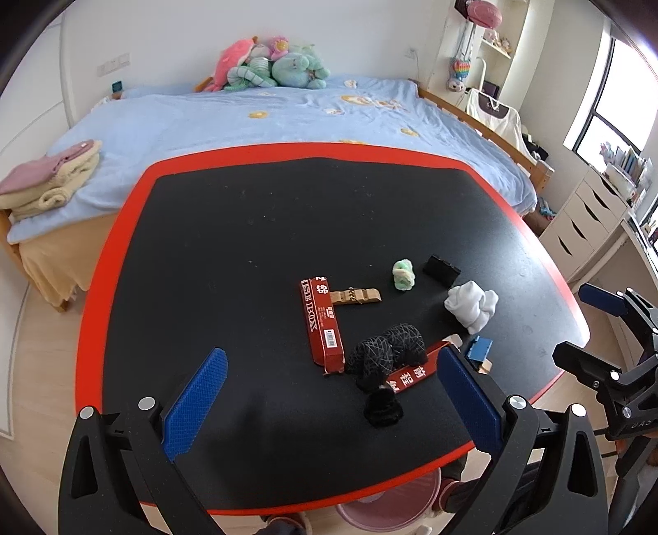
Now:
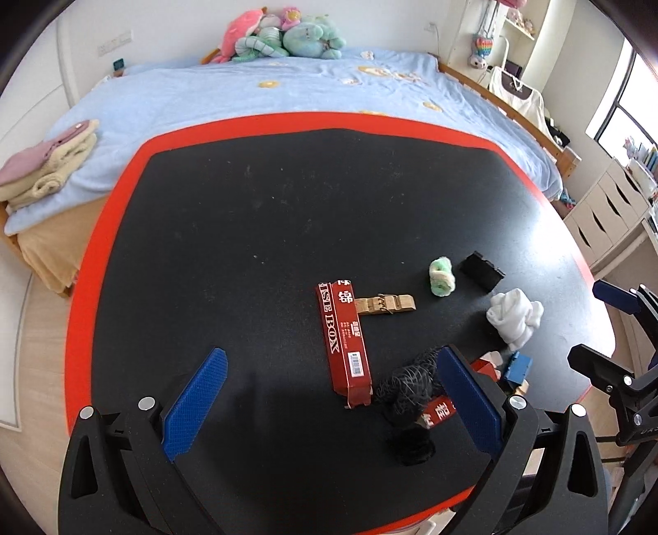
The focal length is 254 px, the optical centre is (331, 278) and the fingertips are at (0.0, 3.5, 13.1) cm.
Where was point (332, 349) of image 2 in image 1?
[312, 328]
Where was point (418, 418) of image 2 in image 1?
[384, 382]
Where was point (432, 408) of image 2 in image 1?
[397, 376]
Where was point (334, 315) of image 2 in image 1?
[313, 303]
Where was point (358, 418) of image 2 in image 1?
[334, 385]
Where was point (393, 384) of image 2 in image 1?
[359, 349]
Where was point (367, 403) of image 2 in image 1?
[341, 370]
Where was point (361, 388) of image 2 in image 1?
[335, 357]
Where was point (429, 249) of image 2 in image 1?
[395, 254]
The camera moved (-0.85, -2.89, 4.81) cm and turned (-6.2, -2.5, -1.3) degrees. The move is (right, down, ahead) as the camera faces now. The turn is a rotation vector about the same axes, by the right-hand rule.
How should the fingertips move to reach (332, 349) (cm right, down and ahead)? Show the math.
Same point in image 1: (312, 328)
Lens distortion: small
With the camera's turn undone = (312, 328) rotated by (6.2, 2.5, 1.3) degrees = (323, 300)
Shift in y = 300 − 349 = -49 px
Pixels from centre = 300 − 278 = 22 px
Depth = (focal length × move down − pixels from centre × move ahead) / shift = (254 × (-2.89) − 22 × 4.81) / (-49) = (-734.06 − 105.82) / (-49) = -839.88 / (-49) = 17.1 cm
Right of the camera = (x − centre x) × depth / focal length = (332 − 331) × 17.1 / 254 = 0.1 cm
Down from the camera = (y − centre y) × depth / focal length = (349 − 278) × 17.1 / 254 = 4.8 cm
Offset = (right, down, depth) − fingertips = (0.1, 4.8, 17.1) − (0.0, 3.5, 13.1) = (0.1, 1.3, 4.0) cm
Would the fingertips close on that exact spot? no
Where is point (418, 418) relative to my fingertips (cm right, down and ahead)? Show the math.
Same point in image 1: (384, 382)
Lens distortion: too large to triangulate
Depth by eye ≈ 13.8 cm
Right of the camera ≈ 5.6 cm
Down from the camera ≈ 8.9 cm
Offset = (right, down, depth) − fingertips = (5.6, 8.9, 13.8) − (0.0, 3.5, 13.1) = (5.6, 5.4, 0.7) cm
Would the fingertips close on that exact spot? no
